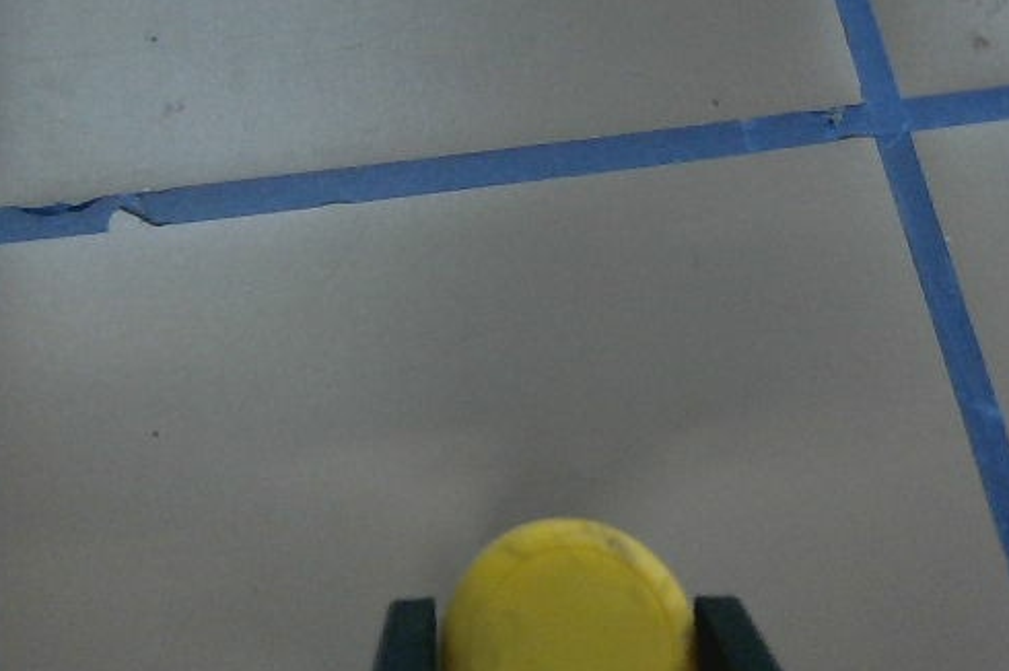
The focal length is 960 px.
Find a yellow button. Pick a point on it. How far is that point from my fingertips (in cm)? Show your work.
Where the fingertips would meet: pixel (563, 660), depth ≈ 16.0 cm
Yellow button: pixel (567, 626), depth ≈ 14.1 cm
Ahead = object depth - fingertip depth = 14.1 - 16.0 = -1.9 cm
Right of the fingertips ≈ -0.1 cm
Down from the fingertips ≈ -1.2 cm
Straight-line distance = √(ahead² + right² + down²) = √((-1.9)² + (-0.1)² + (-1.2)²) = 2.2 cm
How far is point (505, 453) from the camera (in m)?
0.230
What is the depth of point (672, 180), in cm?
25.2
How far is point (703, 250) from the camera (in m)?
0.247
